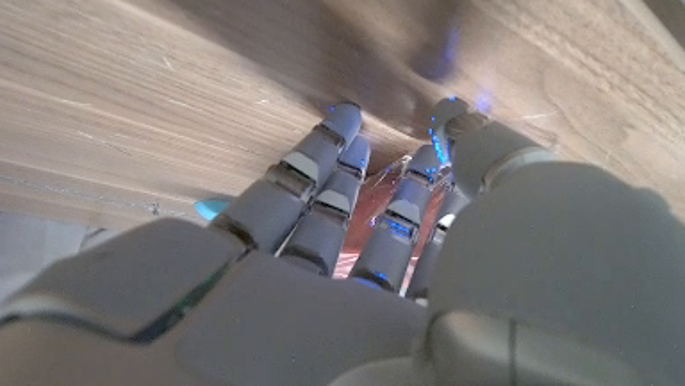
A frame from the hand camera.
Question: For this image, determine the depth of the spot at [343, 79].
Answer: Depth: 13.6 centimetres.

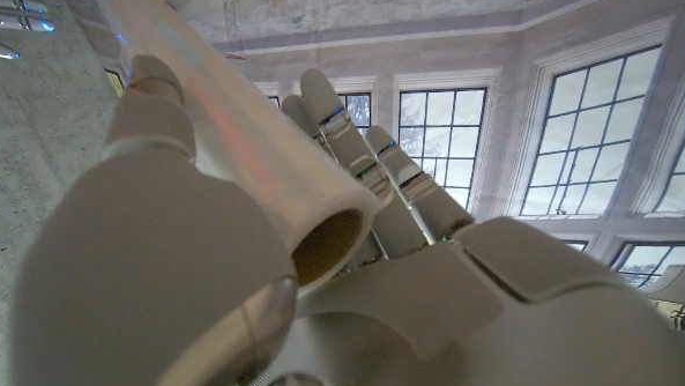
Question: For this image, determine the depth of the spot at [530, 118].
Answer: Depth: 52.4 centimetres.

